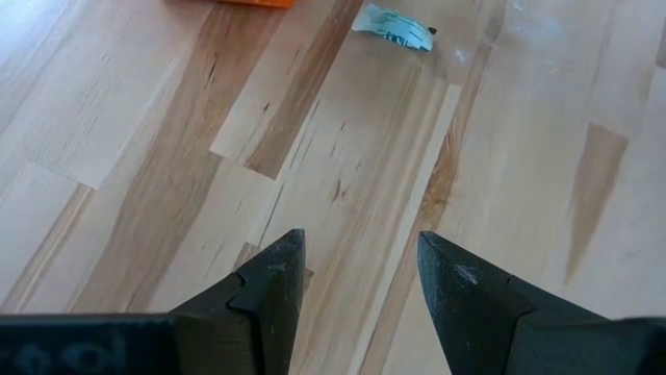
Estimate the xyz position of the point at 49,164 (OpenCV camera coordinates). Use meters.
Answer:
(-0.162, -0.015, 0.188)

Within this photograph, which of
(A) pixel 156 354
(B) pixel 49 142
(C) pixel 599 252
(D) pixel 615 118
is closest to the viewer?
(A) pixel 156 354

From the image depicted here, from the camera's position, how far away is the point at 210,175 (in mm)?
197

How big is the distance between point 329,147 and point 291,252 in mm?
128

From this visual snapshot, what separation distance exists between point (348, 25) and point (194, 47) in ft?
0.332

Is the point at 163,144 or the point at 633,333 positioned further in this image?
the point at 163,144

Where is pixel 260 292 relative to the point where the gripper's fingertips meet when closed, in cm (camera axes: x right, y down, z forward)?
(-2.5, 0.1, -4.3)

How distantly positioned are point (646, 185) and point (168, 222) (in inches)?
12.21

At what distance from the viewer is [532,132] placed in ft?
0.741

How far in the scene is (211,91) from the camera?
207 mm

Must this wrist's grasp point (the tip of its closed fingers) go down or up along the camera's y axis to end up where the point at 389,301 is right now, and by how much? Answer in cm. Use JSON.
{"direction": "down", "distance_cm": 4.4}

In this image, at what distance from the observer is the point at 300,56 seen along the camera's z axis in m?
0.218

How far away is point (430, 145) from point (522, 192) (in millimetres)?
68

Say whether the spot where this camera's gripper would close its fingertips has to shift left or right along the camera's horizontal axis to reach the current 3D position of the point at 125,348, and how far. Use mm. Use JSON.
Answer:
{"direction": "left", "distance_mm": 33}

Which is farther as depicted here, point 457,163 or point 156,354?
point 457,163

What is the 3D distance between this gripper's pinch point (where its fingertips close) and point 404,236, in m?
0.098

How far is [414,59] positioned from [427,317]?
0.540 ft

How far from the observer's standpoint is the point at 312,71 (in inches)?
8.56

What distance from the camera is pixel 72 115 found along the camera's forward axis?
19.5 centimetres

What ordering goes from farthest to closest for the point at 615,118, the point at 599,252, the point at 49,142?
1. the point at 615,118
2. the point at 599,252
3. the point at 49,142

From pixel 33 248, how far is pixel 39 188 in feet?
0.109

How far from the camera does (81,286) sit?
0.582ft

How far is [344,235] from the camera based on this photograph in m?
0.199

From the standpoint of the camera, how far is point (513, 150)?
0.727ft

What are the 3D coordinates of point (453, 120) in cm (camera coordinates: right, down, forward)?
(7.7, -4.7, 22.1)

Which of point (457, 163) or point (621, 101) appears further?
point (621, 101)

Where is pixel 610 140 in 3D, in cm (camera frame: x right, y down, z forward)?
(19.1, -3.6, 23.2)
